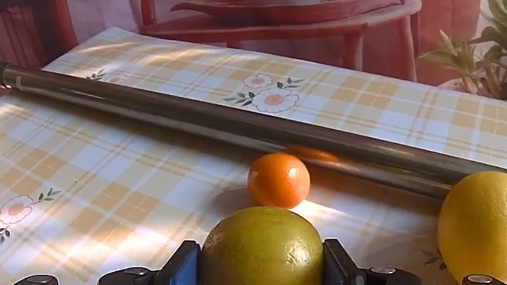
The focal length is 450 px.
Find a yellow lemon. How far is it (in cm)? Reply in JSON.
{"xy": [487, 226], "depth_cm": 19.0}
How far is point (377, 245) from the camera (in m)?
0.245
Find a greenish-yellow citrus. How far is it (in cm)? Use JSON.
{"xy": [262, 268], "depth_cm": 12.6}
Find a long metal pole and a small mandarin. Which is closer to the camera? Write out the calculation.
Long metal pole: at (222, 124), depth: about 32.0 cm
Small mandarin: at (279, 180), depth: about 26.0 cm
Compare the depths: 26.0 < 32.0
Answer: small mandarin
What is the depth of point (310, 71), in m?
0.420
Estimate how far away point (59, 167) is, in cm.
33.7
